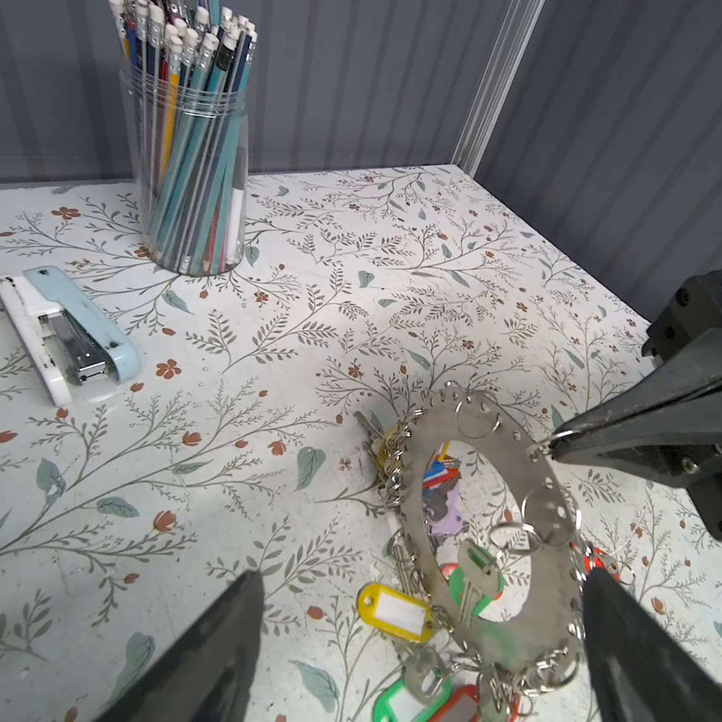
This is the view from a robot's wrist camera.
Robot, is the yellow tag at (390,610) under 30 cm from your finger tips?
yes
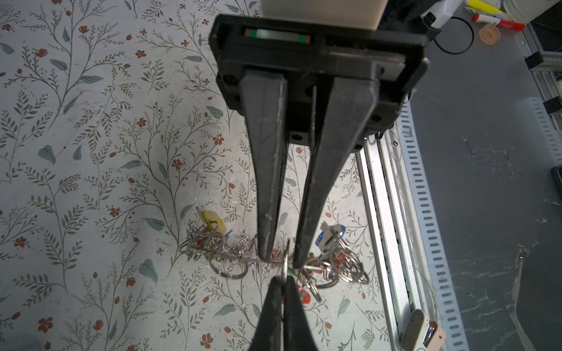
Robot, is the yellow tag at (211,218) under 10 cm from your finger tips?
no
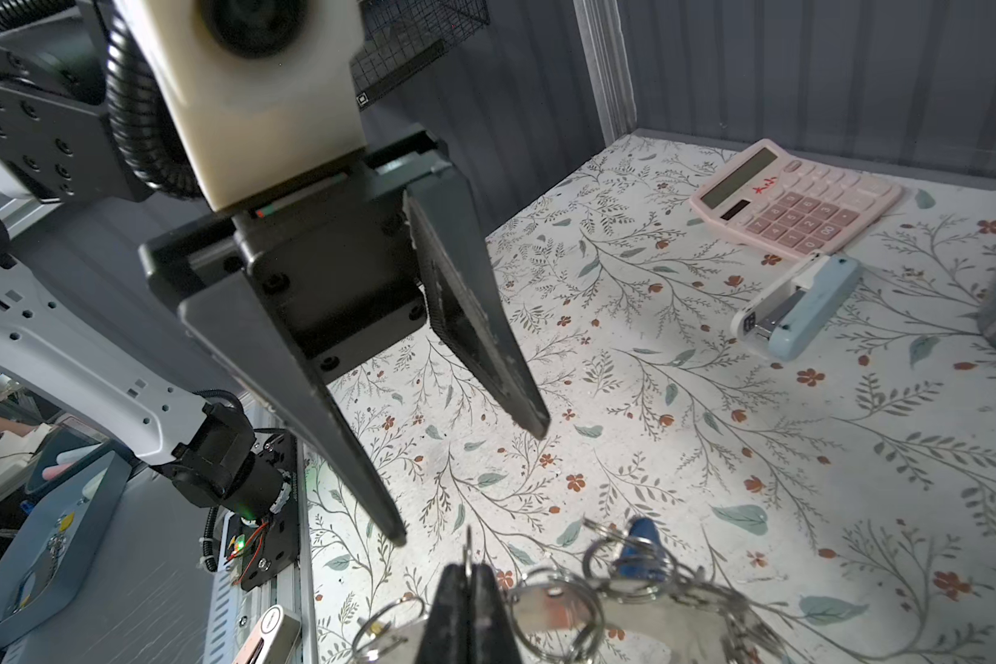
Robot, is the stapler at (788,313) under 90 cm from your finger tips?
yes
